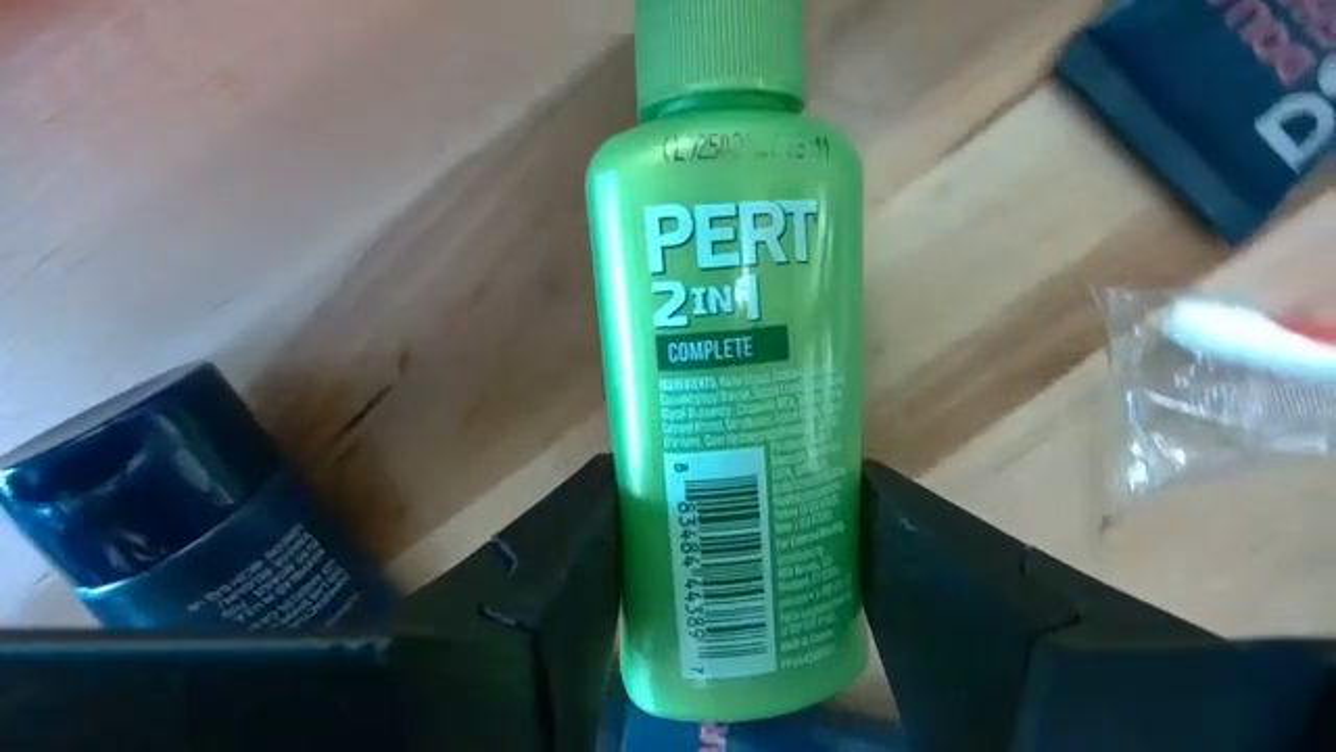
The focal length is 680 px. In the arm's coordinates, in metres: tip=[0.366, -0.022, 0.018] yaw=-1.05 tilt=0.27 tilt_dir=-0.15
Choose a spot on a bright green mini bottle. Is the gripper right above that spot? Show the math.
Bright green mini bottle: at (727, 358)
Where the gripper would land: (734, 500)
Error right in the image ≈ -0.008 m
Error up in the image ≈ 0.026 m
Image right, in the arm's axes = (cos(yaw), sin(yaw)) = (cos(-1.05), sin(-1.05)) = (0.498, -0.867)
Image up, in the arm's axes = (-sin(yaw), cos(yaw)) = (0.867, 0.498)
Move = error right * image right + error up * image up = -0.008 * (0.498, -0.867) + 0.026 * (0.867, 0.498) = (0.019, 0.020) m
New position = tip + move = (0.366, -0.022) + (0.019, 0.020) = (0.385, -0.002) m
Distance to move = sqrt(0.019^2 + 0.020^2) = 0.028 m
Lined up (within 0.02 m)? 0.028 >= 0.02, so no
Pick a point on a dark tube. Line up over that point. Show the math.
Dark tube: at (170, 491)
Where the gripper would land: (734, 500)
Error right in the image ≈ -0.075 m
Error up in the image ≈ 0.011 m
Image right, in the arm's axes = (cos(yaw), sin(yaw)) = (cos(-1.05), sin(-1.05)) = (0.498, -0.867)
Image up, in the arm's axes = (-sin(yaw), cos(yaw)) = (0.867, 0.498)
Move = error right * image right + error up * image up = -0.075 * (0.498, -0.867) + 0.011 * (0.867, 0.498) = (-0.028, 0.071) m
New position = tip + move = (0.366, -0.022) + (-0.028, 0.071) = (0.338, 0.049) m
Distance to move = sqrt((-0.028)^2 + 0.071^2) = 0.076 m
Lined up already (within 0.02 m)? 0.076 >= 0.02, so no
